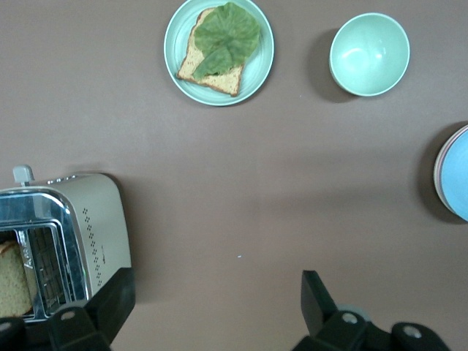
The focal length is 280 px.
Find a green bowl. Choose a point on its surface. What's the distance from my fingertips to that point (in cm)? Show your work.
Where the fingertips would meet: pixel (218, 285), depth ~ 16.4 cm
Green bowl: pixel (369, 51), depth ~ 51.9 cm
Ahead = object depth - fingertip depth = 51.9 - 16.4 = 35.5 cm
Right of the fingertips ~ 25.6 cm
Down from the fingertips ~ -29.7 cm
Straight-line distance = sqrt(ahead**2 + right**2 + down**2) = sqrt(35.5**2 + 25.6**2 + (-29.7)**2) = 52.9 cm
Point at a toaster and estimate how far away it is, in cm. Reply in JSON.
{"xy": [66, 221], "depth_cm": 40.2}
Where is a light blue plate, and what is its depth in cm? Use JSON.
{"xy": [259, 63], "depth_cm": 52.9}
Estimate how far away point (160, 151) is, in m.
0.562
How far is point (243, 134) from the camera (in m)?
0.555
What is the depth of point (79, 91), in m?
0.547
